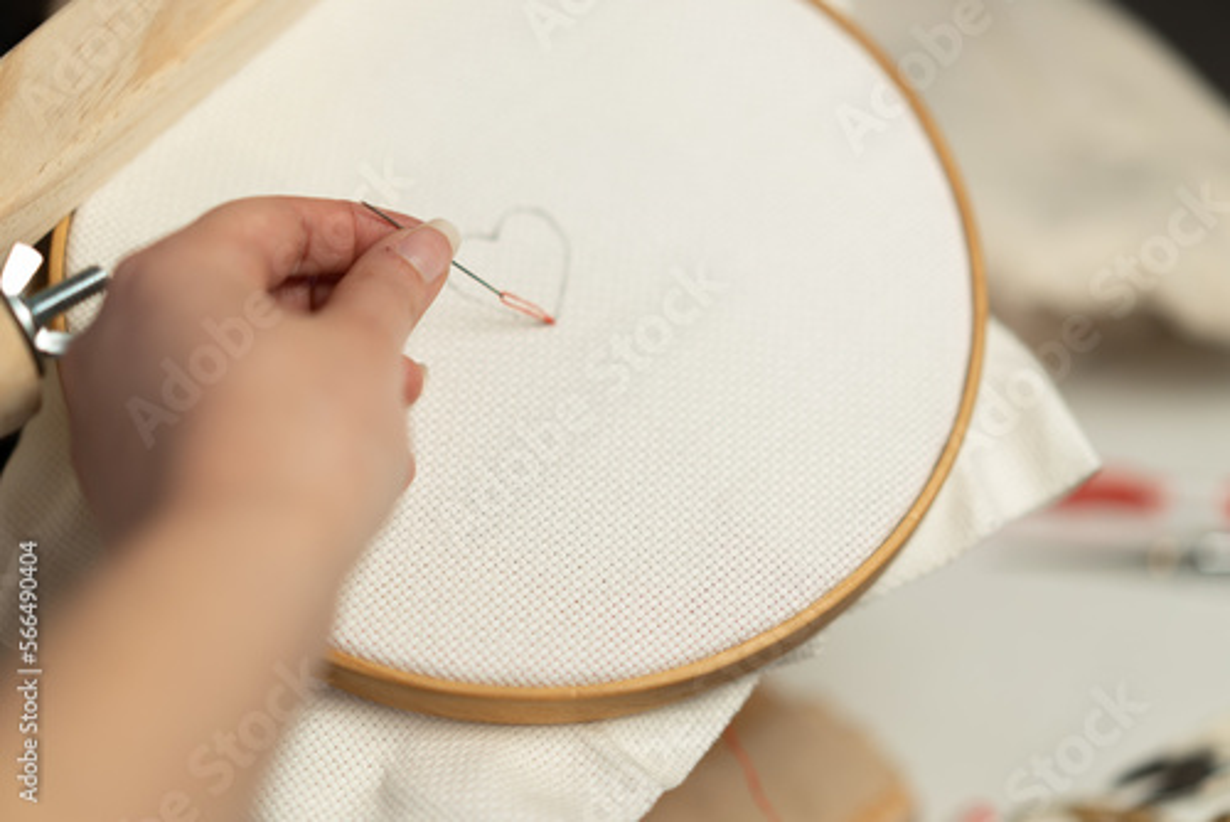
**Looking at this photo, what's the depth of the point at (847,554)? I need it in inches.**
The distance from the camera to the point at (847,554) is 14.4 inches.

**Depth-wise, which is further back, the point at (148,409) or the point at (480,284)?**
For the point at (148,409) versus the point at (480,284), the deeper object is the point at (480,284).

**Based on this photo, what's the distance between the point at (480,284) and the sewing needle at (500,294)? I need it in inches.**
The vector from the point at (480,284) to the sewing needle at (500,294) has a length of 0.3 inches.

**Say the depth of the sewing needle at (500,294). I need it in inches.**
Looking through the camera, the sewing needle at (500,294) is about 14.9 inches away.

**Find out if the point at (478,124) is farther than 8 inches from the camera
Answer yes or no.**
Yes

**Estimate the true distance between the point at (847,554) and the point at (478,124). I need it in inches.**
Taking depth into account, the point at (847,554) and the point at (478,124) are 4.8 inches apart.

